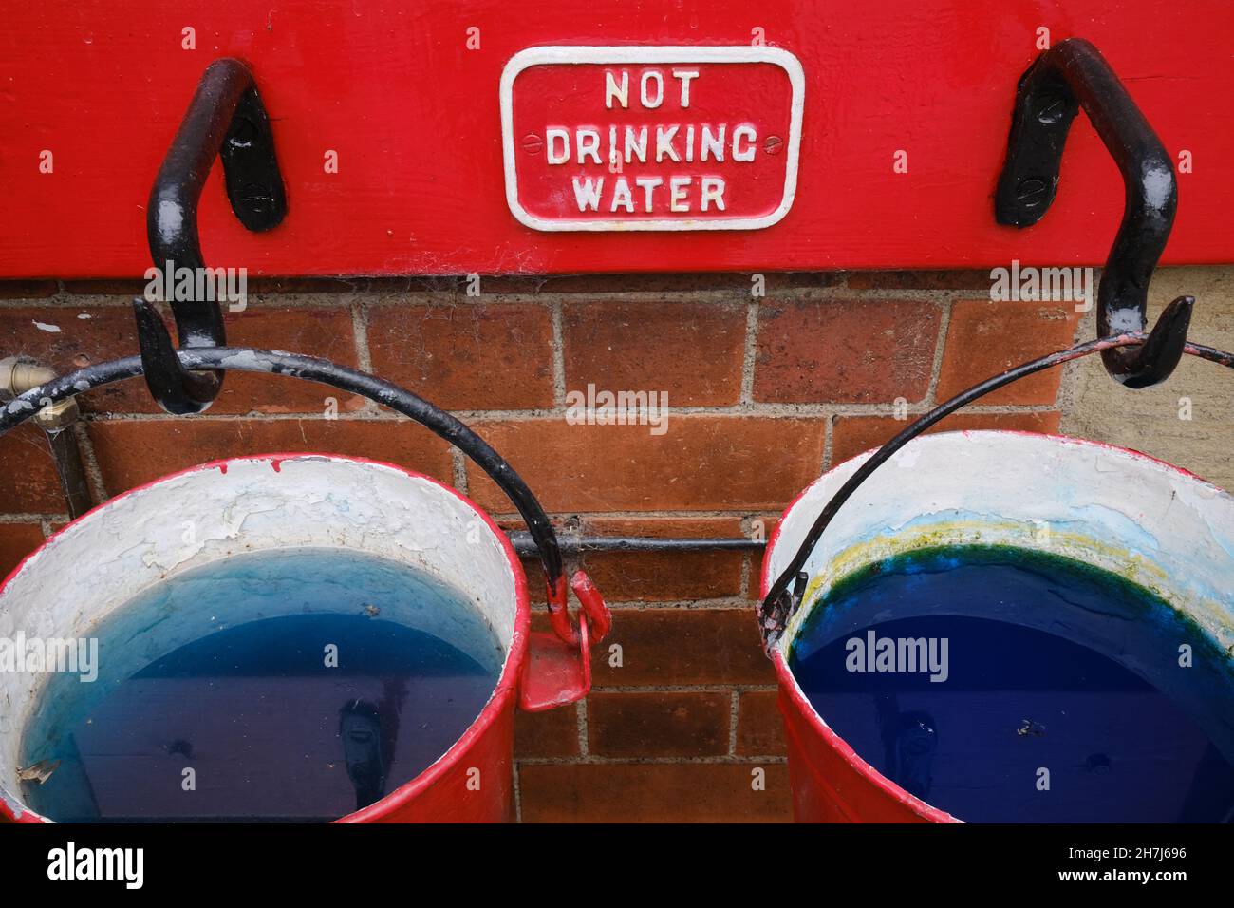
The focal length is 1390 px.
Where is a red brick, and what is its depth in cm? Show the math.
Location: (253, 438)
Opposite edges: (95, 447), (443, 443)
Apparent size = √((443 − 95)² + (447 − 443)²) = 348 px
Real size ≈ 20.6 cm
Distance = focal length × real size ÷ apparent size = 1390 × 20.6 ÷ 348 = 82.3 cm
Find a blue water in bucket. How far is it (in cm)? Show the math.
Location: (263, 693)
Opposite edges: (23, 752), (496, 637)
Apparent size = √((496 − 23)² + (752 − 637)²) = 487 px
Real size ≈ 25.7 cm
Distance = focal length × real size ÷ apparent size = 1390 × 25.7 ÷ 487 = 73.4 cm
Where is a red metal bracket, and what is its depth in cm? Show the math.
Location: (564, 650)
Opposite edges: (537, 711), (592, 583)
Apparent size = √((592 − 537)² + (711 − 583)²) = 139 px
Real size ≈ 6.7 cm
Distance = focal length × real size ÷ apparent size = 1390 × 6.7 ÷ 139 = 67.0 cm
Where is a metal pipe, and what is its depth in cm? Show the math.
Location: (636, 545)
Opposite edges: (510, 540), (764, 545)
Apparent size = √((764 − 510)² + (545 − 540)²) = 254 px
Real size ≈ 15.5 cm
Distance = focal length × real size ÷ apparent size = 1390 × 15.5 ÷ 254 = 84.8 cm
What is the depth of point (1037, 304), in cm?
77.6
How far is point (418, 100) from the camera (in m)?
0.691
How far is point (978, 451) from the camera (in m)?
0.742
